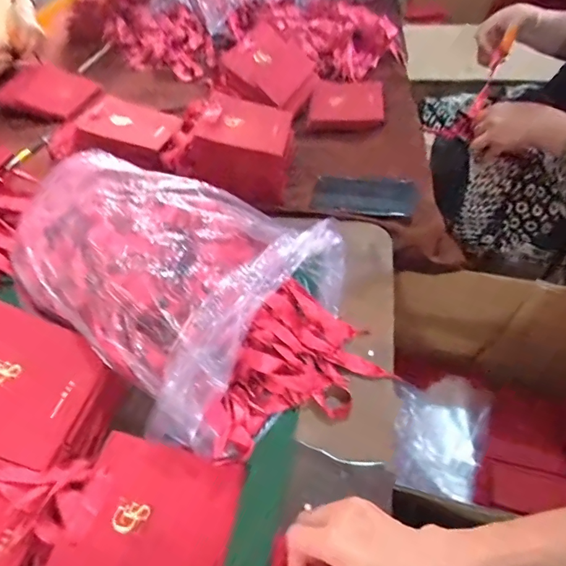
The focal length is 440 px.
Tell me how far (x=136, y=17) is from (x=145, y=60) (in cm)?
19.9

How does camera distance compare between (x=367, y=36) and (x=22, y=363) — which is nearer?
(x=22, y=363)

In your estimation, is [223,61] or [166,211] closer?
[166,211]

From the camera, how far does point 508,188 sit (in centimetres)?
80.3

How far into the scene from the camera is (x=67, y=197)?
0.525 metres

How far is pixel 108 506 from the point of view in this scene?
41.5 centimetres

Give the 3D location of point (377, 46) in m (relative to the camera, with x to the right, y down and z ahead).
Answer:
(0.217, -0.541, 1.007)

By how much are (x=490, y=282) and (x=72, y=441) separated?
729 millimetres

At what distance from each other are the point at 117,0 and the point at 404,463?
1.245 metres

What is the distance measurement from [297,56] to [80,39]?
70.3cm

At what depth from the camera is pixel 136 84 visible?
102.6 centimetres

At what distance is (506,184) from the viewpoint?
80.1 cm

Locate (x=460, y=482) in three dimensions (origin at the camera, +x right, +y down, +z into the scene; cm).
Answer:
(29.8, 33.4, 74.0)

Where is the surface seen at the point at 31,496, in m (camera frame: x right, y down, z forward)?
(-0.234, 0.199, 0.411)

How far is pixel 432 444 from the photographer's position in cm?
81.7

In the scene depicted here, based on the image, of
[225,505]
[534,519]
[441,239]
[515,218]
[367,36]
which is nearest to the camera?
[534,519]

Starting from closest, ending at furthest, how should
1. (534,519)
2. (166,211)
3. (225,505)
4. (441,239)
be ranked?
(534,519)
(225,505)
(166,211)
(441,239)

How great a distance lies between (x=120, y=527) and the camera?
1.348 ft

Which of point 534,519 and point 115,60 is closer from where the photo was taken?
point 534,519

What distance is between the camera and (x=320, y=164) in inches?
36.23

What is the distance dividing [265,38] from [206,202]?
18.52 inches

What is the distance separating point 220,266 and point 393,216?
0.303m

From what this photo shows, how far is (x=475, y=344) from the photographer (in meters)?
0.893
